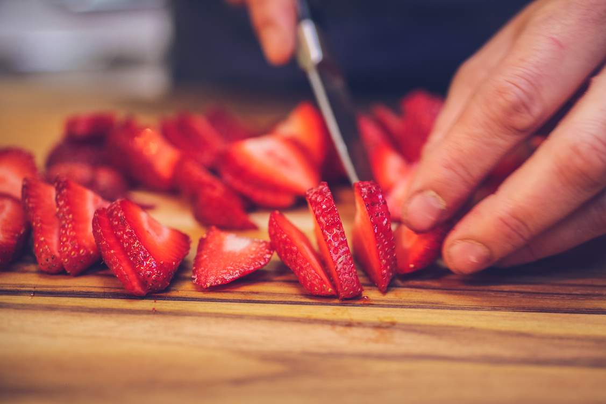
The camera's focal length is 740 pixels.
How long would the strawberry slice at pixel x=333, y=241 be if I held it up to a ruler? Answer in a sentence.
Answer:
I make the strawberry slice at pixel x=333, y=241 about 3.6 cm.
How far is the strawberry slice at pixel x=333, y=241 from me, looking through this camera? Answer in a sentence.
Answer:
It's about 22.9 cm away.
